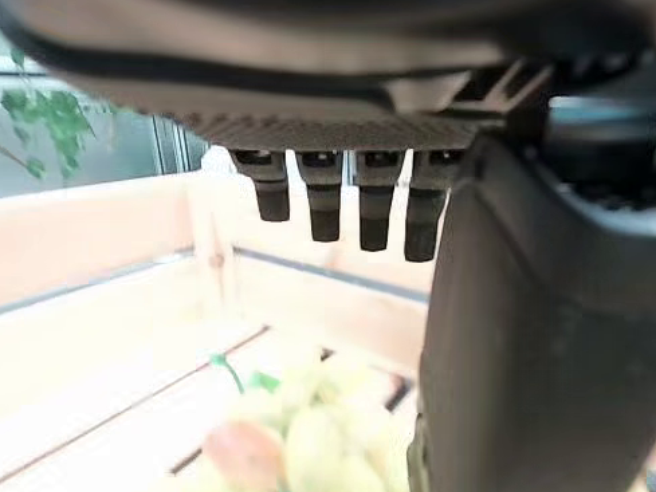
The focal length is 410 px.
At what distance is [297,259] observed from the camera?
1.181 ft

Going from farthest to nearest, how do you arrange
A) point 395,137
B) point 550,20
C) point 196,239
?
point 196,239
point 395,137
point 550,20

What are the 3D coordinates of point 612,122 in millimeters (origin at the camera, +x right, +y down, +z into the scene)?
(39, -17, 56)

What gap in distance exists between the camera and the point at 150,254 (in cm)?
36.1

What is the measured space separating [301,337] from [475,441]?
310 millimetres

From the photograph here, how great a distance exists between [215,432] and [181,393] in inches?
4.94

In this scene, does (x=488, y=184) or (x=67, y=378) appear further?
(x=67, y=378)

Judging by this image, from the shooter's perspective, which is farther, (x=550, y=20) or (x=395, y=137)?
(x=395, y=137)

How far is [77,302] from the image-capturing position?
320 millimetres

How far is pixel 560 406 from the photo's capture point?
0.057m

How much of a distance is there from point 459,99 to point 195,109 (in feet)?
0.127

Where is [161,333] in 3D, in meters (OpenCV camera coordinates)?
(-0.150, 0.078, 0.368)

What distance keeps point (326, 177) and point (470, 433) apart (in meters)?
0.082

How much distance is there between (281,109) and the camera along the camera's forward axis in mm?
62

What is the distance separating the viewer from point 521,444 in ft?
0.198

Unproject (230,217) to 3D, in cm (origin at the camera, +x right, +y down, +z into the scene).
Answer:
(-9.2, -2.7, 38.9)

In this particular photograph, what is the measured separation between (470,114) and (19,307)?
337 millimetres

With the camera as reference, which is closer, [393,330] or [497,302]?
[497,302]

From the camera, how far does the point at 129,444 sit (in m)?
0.250

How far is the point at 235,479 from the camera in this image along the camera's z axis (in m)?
0.165

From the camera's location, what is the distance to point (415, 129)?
67mm

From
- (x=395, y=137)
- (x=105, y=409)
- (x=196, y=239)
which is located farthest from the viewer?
(x=196, y=239)
